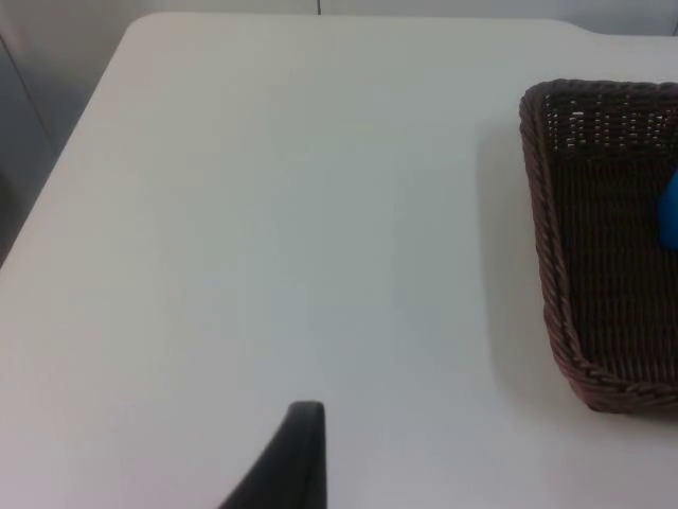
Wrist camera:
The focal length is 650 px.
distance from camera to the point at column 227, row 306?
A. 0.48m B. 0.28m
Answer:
A
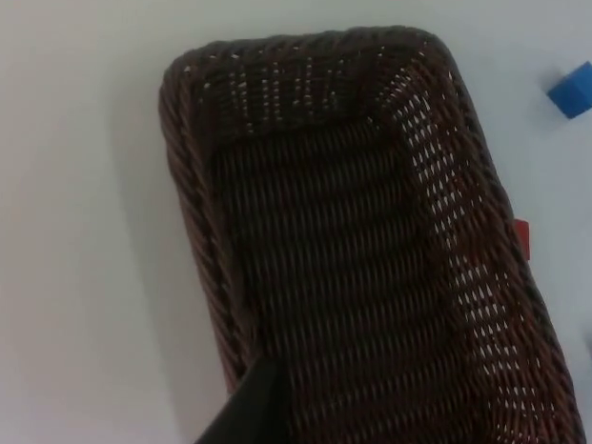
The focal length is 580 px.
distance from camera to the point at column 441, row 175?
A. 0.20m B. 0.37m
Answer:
B
